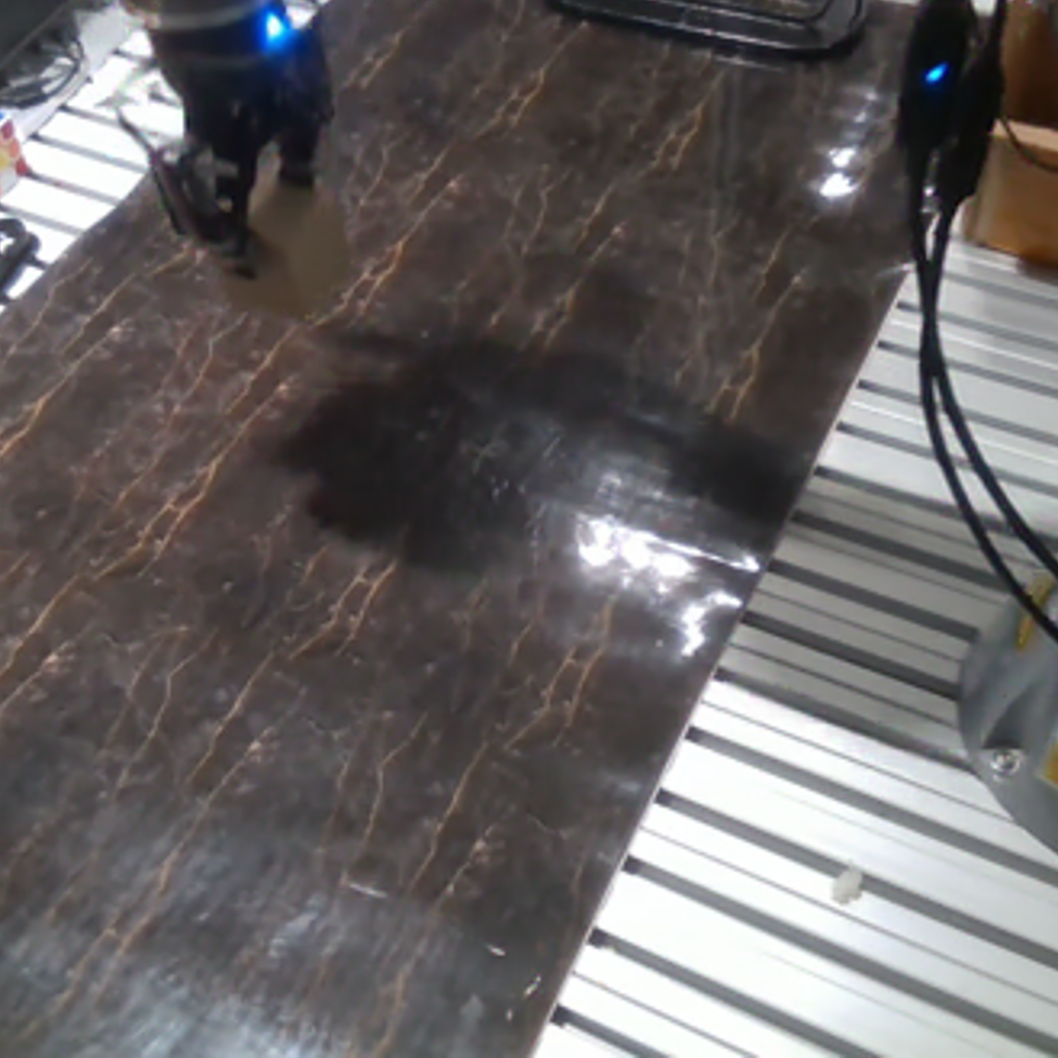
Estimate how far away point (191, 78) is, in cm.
78.0
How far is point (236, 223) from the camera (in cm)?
84.2
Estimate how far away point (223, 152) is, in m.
0.817
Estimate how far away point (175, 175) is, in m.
0.794
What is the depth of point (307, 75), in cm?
87.1
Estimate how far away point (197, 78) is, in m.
0.778
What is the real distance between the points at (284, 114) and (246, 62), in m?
0.070
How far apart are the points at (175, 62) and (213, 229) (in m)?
0.094
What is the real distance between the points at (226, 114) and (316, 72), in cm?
8.5
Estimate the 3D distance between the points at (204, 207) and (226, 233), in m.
0.037
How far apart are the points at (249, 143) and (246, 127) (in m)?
0.010
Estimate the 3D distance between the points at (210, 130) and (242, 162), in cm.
2.9
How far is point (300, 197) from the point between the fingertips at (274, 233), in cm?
3.3
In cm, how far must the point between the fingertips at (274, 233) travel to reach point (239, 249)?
4.6
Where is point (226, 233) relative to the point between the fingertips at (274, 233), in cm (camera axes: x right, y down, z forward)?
-1.8, 0.9, -5.6
